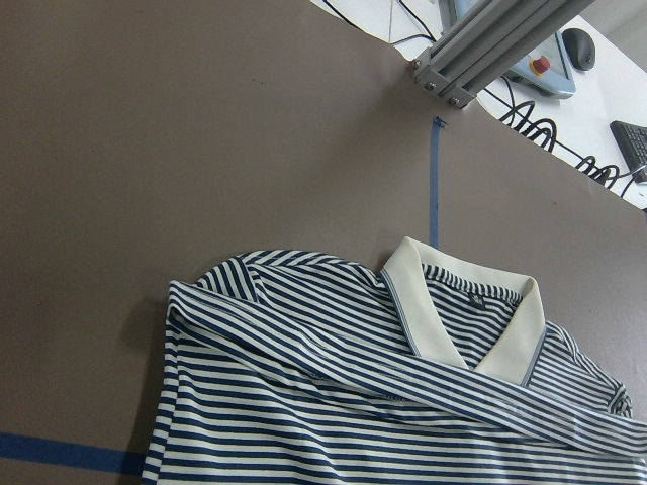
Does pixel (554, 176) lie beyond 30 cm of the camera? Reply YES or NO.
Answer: YES
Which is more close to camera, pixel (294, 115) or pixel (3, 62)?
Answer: Pixel (3, 62) is closer to the camera.
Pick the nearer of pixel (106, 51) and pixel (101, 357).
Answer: Pixel (101, 357), it seems.
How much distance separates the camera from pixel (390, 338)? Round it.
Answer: Roughly 34 cm from the viewpoint.
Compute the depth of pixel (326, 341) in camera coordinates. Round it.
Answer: Close to 31 cm.
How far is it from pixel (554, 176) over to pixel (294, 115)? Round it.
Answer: It's about 35 cm.
